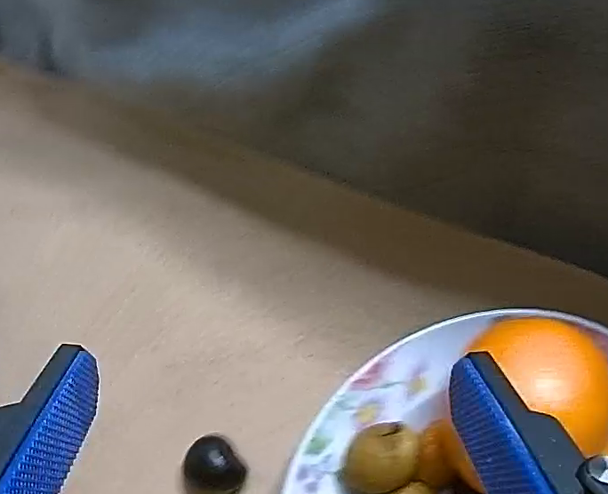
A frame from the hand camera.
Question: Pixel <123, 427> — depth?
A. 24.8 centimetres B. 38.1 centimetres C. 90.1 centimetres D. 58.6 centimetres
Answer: A. 24.8 centimetres

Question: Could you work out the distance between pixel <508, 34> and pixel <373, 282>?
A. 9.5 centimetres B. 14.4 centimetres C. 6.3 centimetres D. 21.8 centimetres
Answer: B. 14.4 centimetres

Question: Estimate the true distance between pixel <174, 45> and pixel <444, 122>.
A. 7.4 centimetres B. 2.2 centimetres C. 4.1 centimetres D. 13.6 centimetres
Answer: D. 13.6 centimetres

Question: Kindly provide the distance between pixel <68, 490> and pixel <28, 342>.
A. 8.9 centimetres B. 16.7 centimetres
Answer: A. 8.9 centimetres

